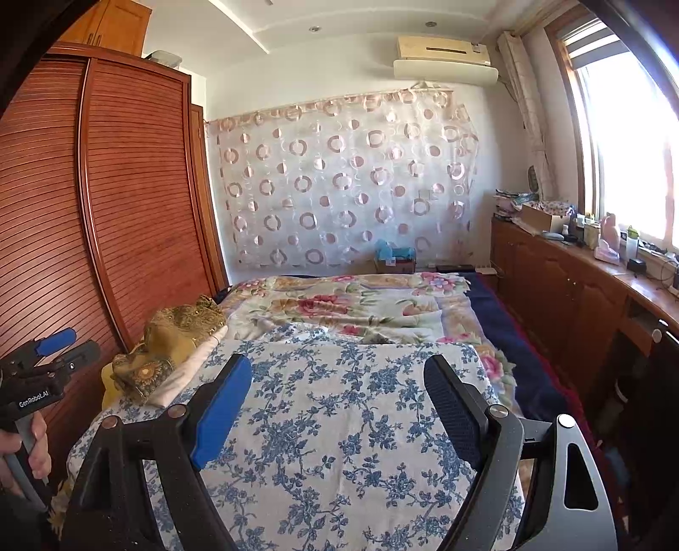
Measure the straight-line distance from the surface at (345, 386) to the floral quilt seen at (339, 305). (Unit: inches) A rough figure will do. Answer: 34
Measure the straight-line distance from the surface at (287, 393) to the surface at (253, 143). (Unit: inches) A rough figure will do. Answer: 85
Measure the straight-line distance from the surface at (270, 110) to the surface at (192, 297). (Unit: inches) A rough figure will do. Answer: 66
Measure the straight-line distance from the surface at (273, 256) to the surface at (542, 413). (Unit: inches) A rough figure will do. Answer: 87
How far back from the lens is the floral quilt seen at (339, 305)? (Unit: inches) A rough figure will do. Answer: 50
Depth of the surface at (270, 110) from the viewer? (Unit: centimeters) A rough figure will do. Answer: 179
